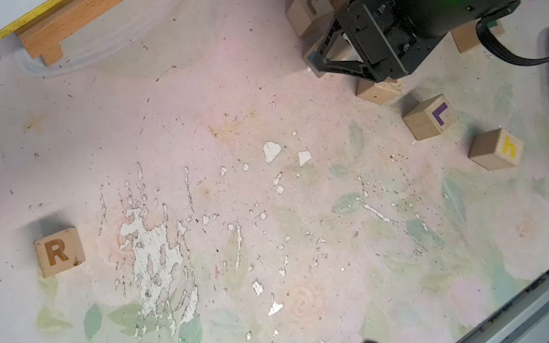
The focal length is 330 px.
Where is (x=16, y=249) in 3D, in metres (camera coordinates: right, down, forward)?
(-0.222, 0.065, 0.248)

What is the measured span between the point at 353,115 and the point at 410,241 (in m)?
0.13

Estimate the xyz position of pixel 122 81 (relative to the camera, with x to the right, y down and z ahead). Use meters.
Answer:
(-0.147, -0.082, 0.296)

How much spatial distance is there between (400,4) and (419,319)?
284 millimetres

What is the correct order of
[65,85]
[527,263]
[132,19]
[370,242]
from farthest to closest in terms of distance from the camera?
[527,263] > [370,242] > [132,19] > [65,85]

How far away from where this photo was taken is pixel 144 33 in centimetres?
30.8

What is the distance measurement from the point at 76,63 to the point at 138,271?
0.19m

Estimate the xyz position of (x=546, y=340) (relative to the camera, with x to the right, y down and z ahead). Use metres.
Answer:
(0.275, 0.164, 0.440)

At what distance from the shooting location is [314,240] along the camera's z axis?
0.35m

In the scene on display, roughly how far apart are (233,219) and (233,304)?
7.2 centimetres

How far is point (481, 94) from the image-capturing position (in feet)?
1.48

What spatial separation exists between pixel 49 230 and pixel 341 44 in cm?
30.0

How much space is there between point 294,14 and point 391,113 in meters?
0.14

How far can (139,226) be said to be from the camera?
0.949 feet

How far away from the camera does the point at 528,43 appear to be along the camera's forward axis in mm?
486

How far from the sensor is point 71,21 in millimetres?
239

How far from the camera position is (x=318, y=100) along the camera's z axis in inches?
14.65

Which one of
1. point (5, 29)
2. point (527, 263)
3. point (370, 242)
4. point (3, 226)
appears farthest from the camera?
point (527, 263)

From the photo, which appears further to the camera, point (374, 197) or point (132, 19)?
point (374, 197)

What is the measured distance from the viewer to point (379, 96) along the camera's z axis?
382mm

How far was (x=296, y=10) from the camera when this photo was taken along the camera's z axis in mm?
354

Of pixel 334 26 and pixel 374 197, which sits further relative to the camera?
pixel 374 197

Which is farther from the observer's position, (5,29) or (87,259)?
(87,259)
